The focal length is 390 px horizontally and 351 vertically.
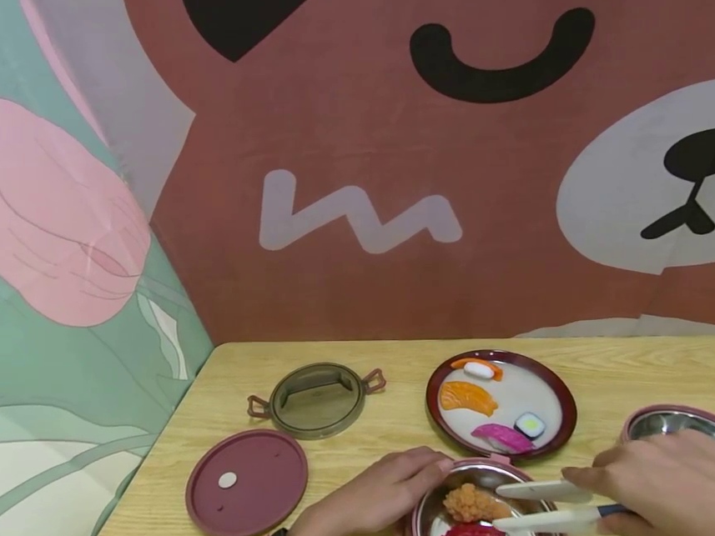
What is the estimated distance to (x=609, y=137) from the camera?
45.0 centimetres

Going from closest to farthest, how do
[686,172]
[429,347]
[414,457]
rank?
[414,457], [686,172], [429,347]

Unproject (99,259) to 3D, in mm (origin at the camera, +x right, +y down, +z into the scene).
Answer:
(-306, -10, 491)

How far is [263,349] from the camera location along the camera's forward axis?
0.728m

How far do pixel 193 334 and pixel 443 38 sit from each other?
1.978 feet

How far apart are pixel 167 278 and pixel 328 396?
318 millimetres

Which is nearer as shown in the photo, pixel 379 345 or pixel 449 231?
pixel 449 231

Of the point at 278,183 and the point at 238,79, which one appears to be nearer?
the point at 238,79

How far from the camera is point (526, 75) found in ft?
1.372

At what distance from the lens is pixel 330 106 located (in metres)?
0.471

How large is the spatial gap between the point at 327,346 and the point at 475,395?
0.924ft

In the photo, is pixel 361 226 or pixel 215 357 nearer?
pixel 361 226

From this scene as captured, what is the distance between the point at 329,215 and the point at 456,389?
1.086ft

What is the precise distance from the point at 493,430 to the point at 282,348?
0.397m

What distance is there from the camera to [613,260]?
1.787 ft

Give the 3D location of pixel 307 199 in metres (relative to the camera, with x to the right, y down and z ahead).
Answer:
(-0.069, -0.105, 0.555)

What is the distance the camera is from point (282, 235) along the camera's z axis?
1.928 feet

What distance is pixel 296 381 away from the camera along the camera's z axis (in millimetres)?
592

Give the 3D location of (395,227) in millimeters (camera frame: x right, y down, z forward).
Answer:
(54, -61, 549)

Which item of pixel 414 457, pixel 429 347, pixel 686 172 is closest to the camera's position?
pixel 414 457

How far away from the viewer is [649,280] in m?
0.561

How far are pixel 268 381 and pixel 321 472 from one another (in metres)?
0.206

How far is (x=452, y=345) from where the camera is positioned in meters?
0.661
